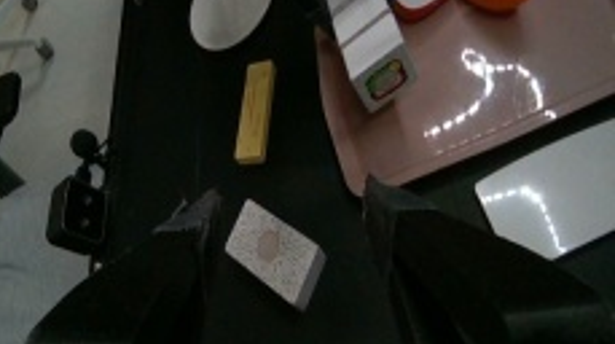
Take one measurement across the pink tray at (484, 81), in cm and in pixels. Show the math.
True size ≈ 10.7 cm
Edge pixels: (452, 0), (520, 134)
Size in pixels = √((520 - 452)² + (134 - 0)²) = 150 px
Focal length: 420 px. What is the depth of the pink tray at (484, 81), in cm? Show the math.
Depth = focal length · true size / size in pixels = 420 · 10.7 / 150 = 30.0 cm
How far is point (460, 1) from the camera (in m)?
0.349
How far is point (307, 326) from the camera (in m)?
0.309
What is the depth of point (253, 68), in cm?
41.3
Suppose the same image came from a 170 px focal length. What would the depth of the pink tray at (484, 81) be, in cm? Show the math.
Depth = focal length · true size / size in pixels = 170 · 10.7 / 150 = 12.1 cm
